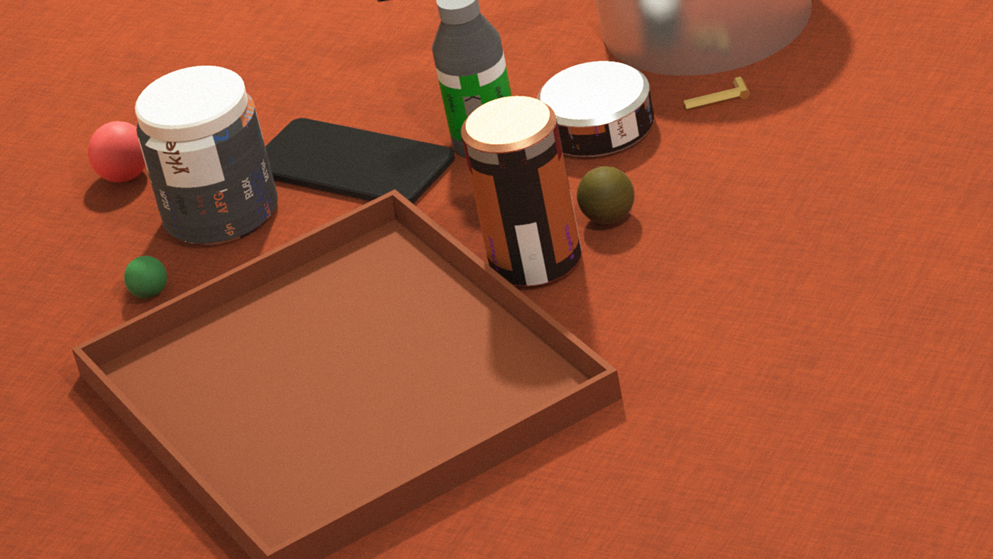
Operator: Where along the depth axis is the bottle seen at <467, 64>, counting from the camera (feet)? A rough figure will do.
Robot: 7 feet
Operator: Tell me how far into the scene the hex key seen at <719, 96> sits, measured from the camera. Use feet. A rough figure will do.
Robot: 7 feet
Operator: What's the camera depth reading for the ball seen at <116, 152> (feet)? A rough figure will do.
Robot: 7 feet
